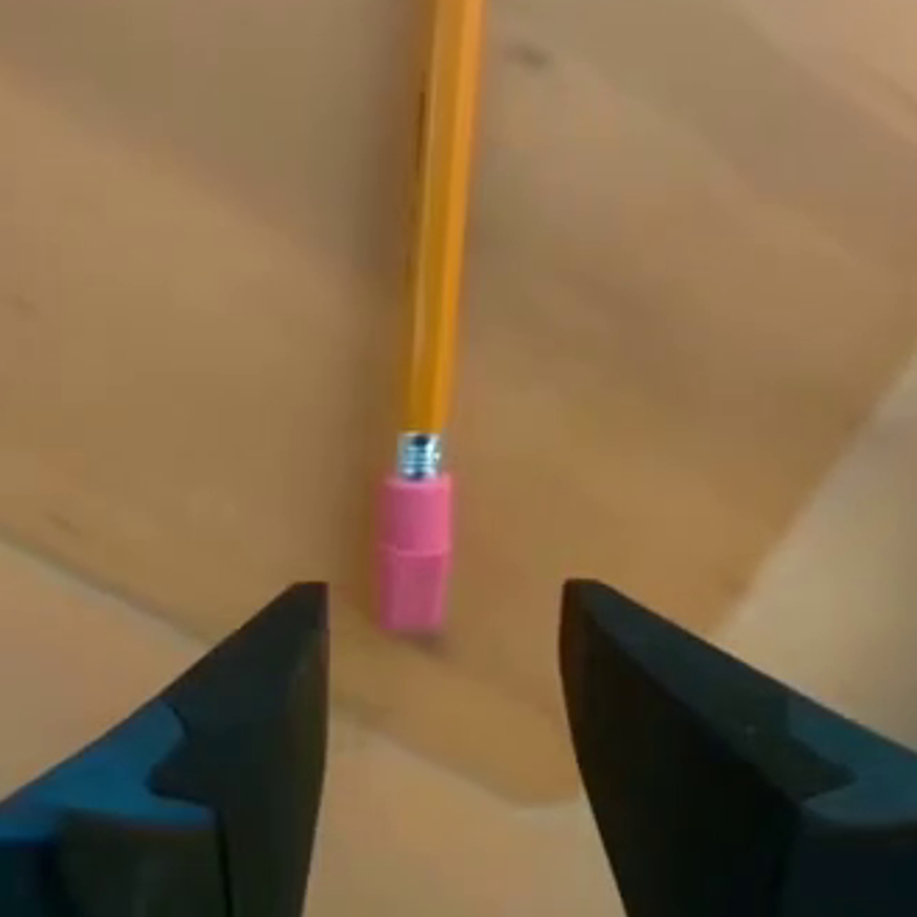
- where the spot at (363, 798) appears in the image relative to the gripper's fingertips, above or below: below
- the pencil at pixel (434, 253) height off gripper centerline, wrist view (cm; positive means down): -3.8
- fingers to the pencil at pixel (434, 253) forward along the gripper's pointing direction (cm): 3.6
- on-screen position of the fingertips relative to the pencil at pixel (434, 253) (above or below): below
